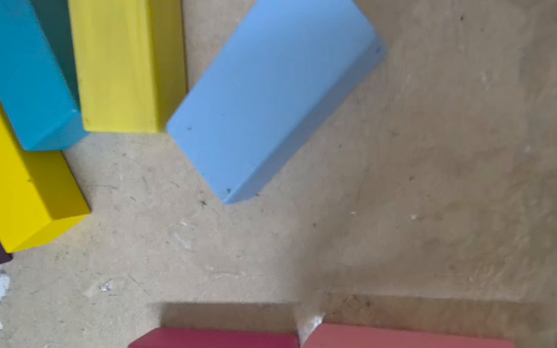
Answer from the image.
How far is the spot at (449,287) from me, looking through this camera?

0.093 m

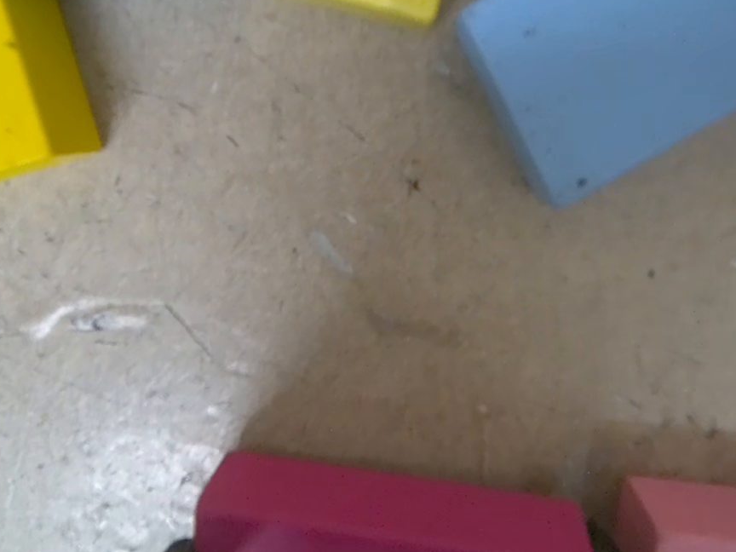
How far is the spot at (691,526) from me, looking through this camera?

0.089 m

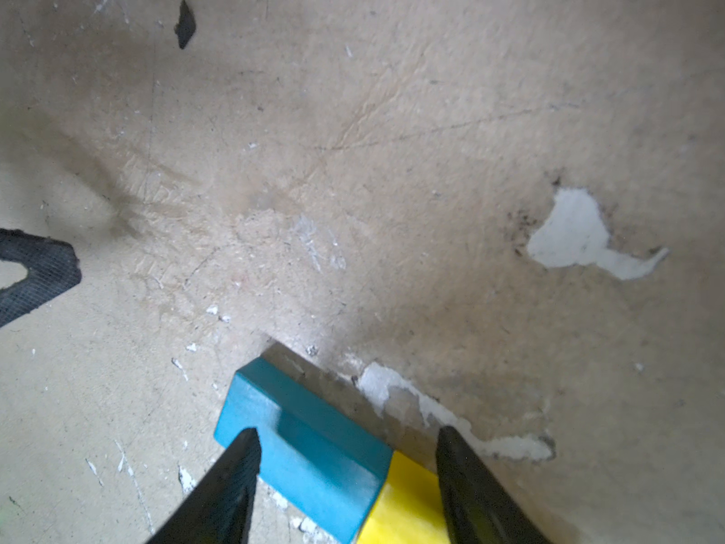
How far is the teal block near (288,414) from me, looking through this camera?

0.101 m

